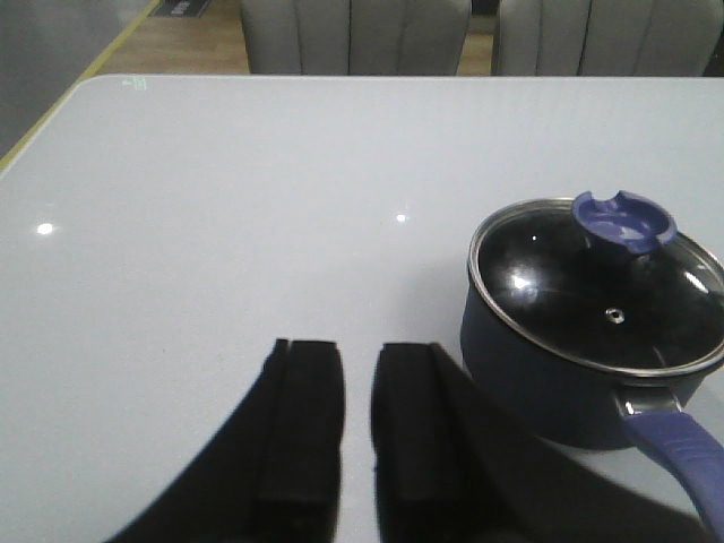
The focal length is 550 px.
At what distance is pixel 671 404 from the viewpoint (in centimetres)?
30.8

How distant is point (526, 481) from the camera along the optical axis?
0.074 metres

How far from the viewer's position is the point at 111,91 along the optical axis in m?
0.778

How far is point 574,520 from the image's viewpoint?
0.067 m

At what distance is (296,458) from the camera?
0.264ft

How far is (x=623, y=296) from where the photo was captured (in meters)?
0.334

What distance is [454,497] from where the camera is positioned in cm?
8.1

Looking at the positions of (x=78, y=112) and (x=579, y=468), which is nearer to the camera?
(x=579, y=468)

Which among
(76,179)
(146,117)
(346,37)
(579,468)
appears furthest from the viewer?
(346,37)

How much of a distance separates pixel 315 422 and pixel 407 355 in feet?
0.099

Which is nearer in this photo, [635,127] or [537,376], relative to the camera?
[537,376]

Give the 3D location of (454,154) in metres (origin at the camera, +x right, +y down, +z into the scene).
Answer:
(0.110, -0.111, 0.670)

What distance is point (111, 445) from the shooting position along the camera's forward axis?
1.200 ft

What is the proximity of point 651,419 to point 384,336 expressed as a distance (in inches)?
7.89

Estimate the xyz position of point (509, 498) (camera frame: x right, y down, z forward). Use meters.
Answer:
(0.019, 0.032, 0.071)

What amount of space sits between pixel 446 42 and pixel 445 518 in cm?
120.4

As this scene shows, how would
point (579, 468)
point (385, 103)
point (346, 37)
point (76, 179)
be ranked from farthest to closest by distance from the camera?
point (346, 37) → point (385, 103) → point (76, 179) → point (579, 468)

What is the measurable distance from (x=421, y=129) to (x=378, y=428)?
652 mm

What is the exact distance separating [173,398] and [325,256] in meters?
0.187

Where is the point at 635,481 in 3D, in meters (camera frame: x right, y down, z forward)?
(0.172, 0.149, 0.354)

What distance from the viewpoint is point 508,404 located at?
371 mm

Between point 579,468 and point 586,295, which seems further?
point 586,295

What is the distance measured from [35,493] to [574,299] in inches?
13.69
